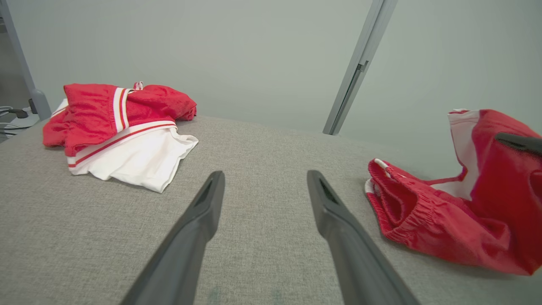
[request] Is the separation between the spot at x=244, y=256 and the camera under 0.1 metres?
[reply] no
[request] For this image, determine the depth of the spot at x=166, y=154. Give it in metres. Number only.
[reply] 0.261
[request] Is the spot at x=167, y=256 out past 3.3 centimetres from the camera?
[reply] yes
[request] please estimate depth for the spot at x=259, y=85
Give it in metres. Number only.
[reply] 0.658
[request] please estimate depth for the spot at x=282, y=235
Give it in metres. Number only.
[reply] 0.207
